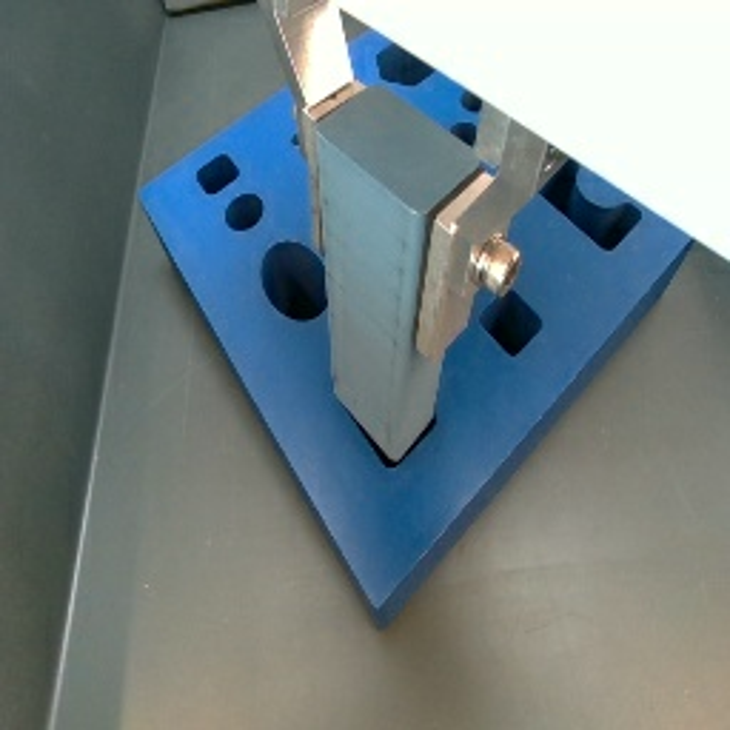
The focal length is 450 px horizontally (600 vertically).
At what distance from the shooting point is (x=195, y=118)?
0.383m

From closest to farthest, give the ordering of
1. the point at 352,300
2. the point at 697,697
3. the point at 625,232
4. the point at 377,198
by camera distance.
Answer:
the point at 377,198
the point at 352,300
the point at 697,697
the point at 625,232

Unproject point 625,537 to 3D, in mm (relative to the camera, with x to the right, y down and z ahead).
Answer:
(134, 63, 219)

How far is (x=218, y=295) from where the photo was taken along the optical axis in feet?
0.780

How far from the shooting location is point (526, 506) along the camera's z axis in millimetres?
230

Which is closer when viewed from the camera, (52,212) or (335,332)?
(335,332)

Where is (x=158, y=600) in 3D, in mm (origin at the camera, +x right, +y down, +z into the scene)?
(-102, 90, 228)

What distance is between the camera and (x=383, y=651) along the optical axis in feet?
0.688

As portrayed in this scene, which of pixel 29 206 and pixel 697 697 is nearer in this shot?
pixel 697 697

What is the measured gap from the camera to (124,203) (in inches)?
13.28

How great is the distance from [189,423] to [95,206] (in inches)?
5.63

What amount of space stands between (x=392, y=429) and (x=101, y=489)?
0.612ft

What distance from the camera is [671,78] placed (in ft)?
0.197

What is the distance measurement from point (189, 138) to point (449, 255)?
0.334 meters

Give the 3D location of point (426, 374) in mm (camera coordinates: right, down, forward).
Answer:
(25, 2, 158)

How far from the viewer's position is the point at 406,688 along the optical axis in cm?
20.3

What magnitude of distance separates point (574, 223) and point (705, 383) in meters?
0.098

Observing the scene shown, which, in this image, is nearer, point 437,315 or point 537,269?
point 437,315

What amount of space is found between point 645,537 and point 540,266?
0.113 meters

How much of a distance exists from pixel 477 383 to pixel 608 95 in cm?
14.3

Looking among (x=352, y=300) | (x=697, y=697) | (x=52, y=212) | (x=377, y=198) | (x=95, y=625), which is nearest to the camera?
(x=377, y=198)

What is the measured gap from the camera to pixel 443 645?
208 mm

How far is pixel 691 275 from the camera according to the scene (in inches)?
10.86
